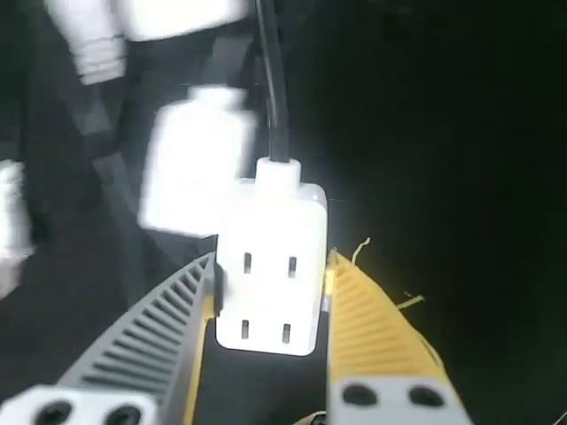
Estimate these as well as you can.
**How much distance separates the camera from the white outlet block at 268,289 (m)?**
0.125m.

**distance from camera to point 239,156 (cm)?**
15.4cm.

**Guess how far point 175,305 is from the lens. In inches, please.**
4.1in.

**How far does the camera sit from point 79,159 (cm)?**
17.1cm.

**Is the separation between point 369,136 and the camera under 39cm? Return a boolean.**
True

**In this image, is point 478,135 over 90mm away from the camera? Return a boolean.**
True

